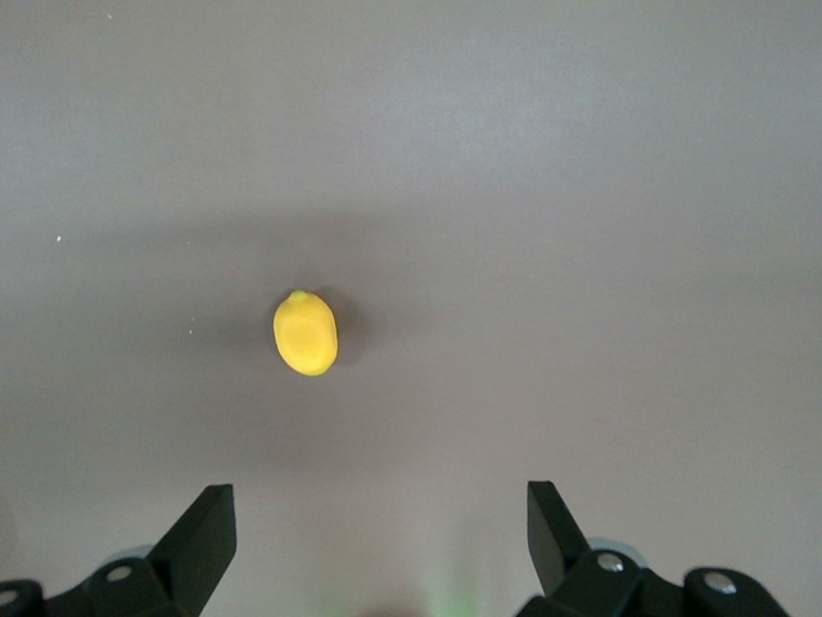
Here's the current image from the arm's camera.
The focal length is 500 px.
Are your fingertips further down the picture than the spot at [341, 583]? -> no
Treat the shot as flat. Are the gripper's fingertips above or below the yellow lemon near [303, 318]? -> below
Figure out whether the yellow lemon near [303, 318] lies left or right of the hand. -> left
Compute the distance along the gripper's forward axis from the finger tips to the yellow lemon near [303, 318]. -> 0.323 m
